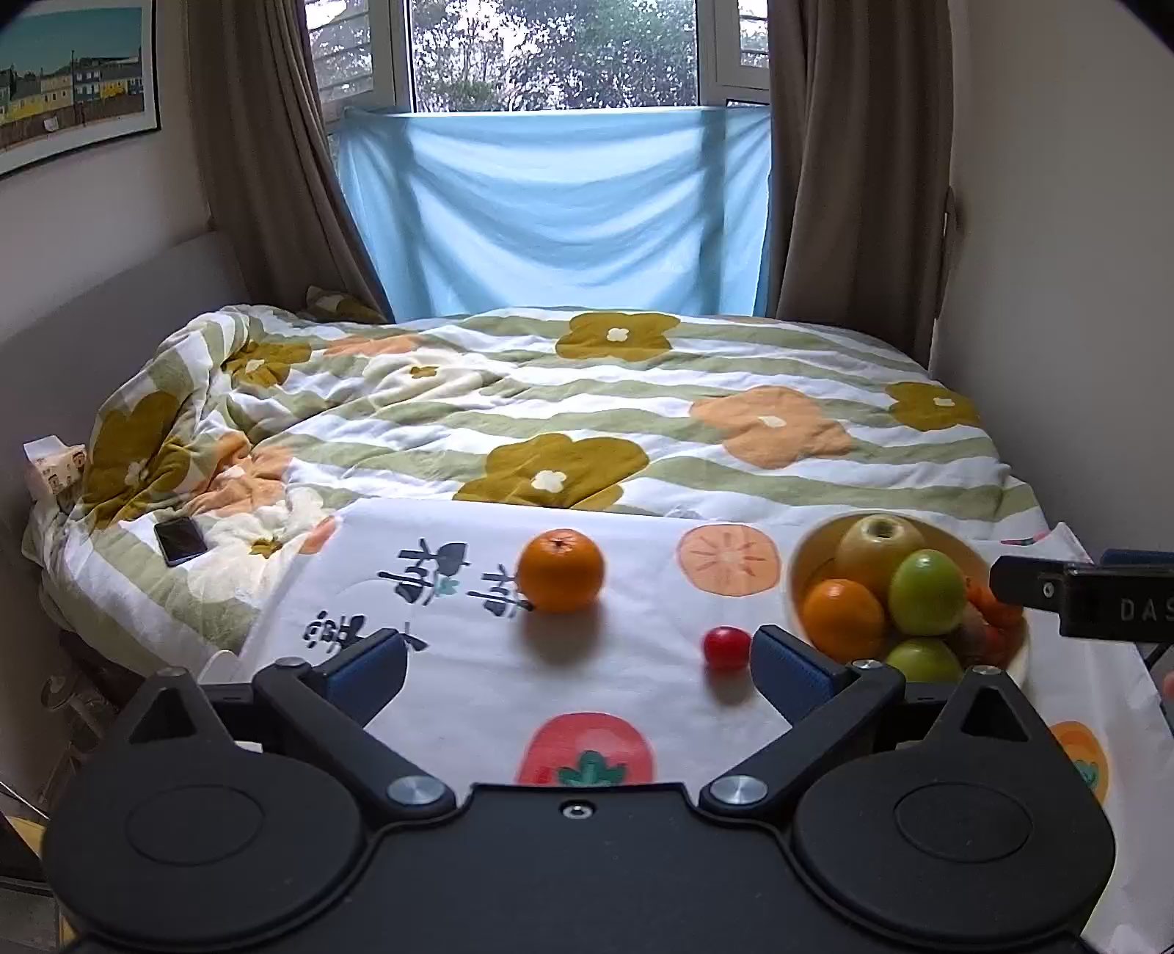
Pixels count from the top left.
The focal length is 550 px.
From this photo, how wide is the orange at (560, 564)? Report lengths in centimeters.
5.8 centimetres
I want the one farther from the camera, the floral striped quilt at (263, 419) or the bowl at (813, 561).
The floral striped quilt
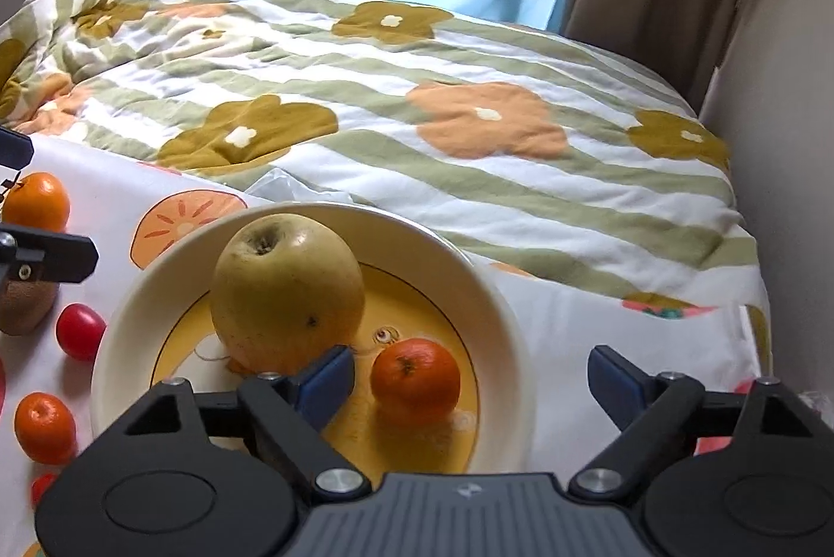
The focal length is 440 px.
From this photo, how wide is the tangerine at (414, 376)? Report lengths in centimeters.
3.8 centimetres
I want the one farther from the camera, the big yellow-green apple at (288, 298) or the plate at (424, 288).
The plate
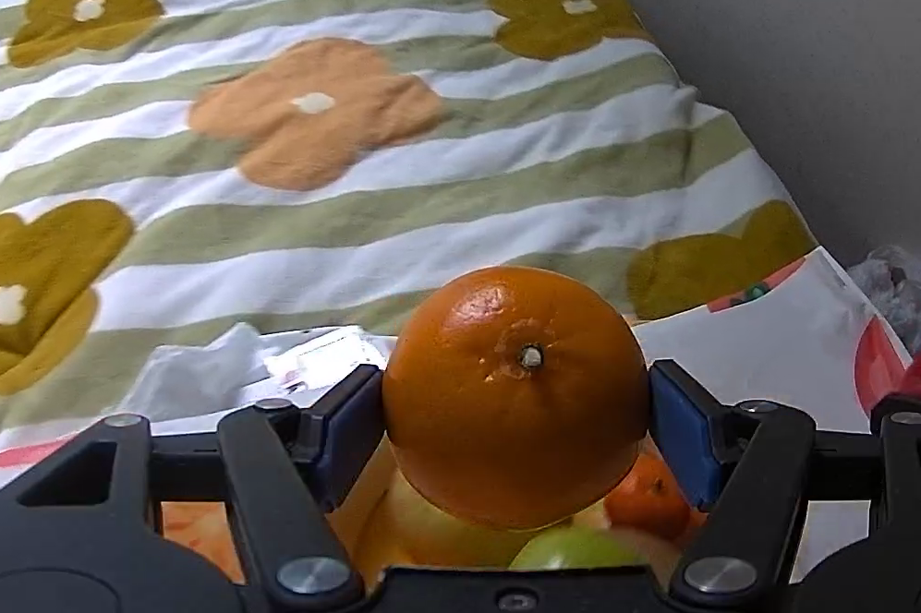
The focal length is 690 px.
I want the one farther from the camera, the orange at (516, 382) or the green-striped flowered quilt at (54, 178).
The green-striped flowered quilt
